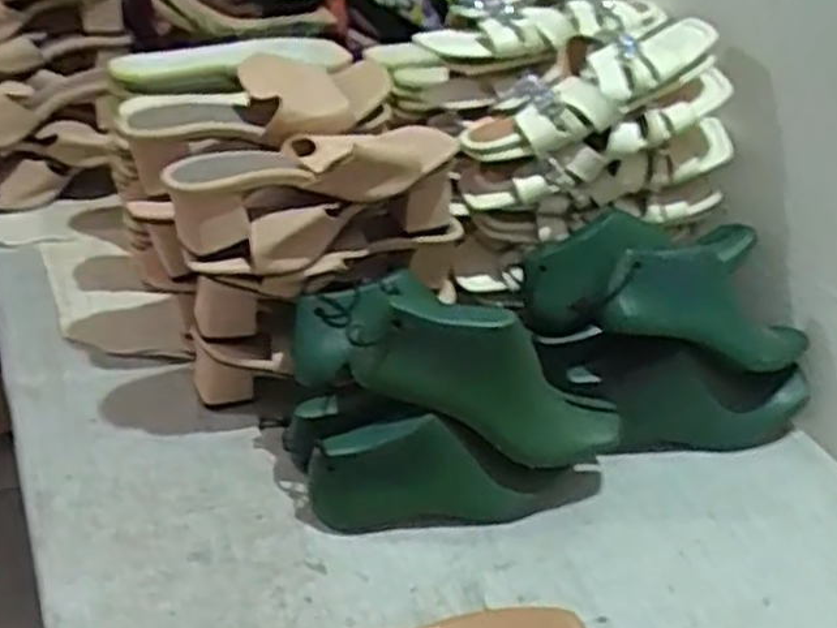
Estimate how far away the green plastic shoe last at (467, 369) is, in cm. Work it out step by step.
Opposite edges: (353, 307), (619, 440)
Physical size ≈ 24.5 cm
Size in pixels = √((619 − 353)² + (440 − 307)²) = 297 px
Focal length ≈ 900 px
Distance = focal length × physical size ÷ size in pixels = 900 × 24.5 ÷ 297 = 74.2 cm
